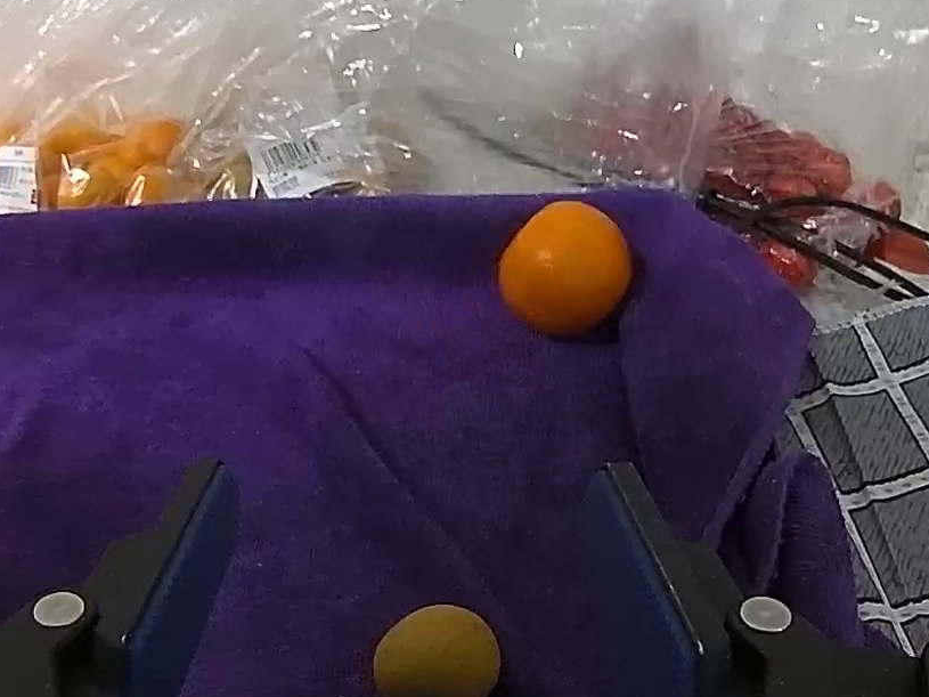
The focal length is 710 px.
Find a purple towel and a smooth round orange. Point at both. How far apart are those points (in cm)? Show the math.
Purple towel: pixel (15, 385), depth ≈ 22.1 cm
Smooth round orange: pixel (567, 266), depth ≈ 20.2 cm
Difference across the image ≈ 19.1 cm
Depth difference = 22.1 − 20.2 = 1.9 cm
Total distance = √(difference across the image² + depth difference²) = √(19.1² + 1.9²) = 19.2 cm
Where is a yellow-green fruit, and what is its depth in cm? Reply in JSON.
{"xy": [440, 657], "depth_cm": 12.3}
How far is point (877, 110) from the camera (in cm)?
27.7
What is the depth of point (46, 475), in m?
0.188
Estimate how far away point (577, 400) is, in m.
0.201
